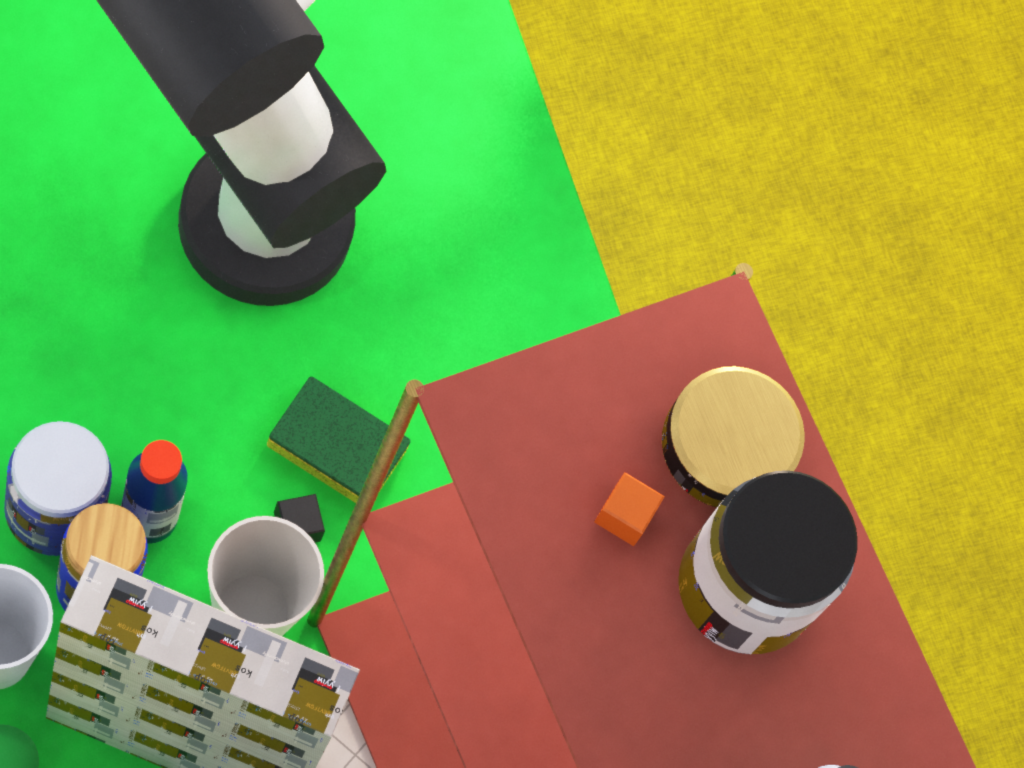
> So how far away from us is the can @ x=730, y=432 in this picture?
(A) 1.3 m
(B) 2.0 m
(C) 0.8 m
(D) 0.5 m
B
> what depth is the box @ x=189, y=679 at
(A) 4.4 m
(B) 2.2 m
B
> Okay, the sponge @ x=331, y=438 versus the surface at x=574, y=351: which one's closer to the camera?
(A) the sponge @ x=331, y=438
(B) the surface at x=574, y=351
B
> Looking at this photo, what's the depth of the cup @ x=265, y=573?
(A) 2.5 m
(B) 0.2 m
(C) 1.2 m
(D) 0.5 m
A
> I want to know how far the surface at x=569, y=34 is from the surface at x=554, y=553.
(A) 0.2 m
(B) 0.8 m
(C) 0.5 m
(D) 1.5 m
D
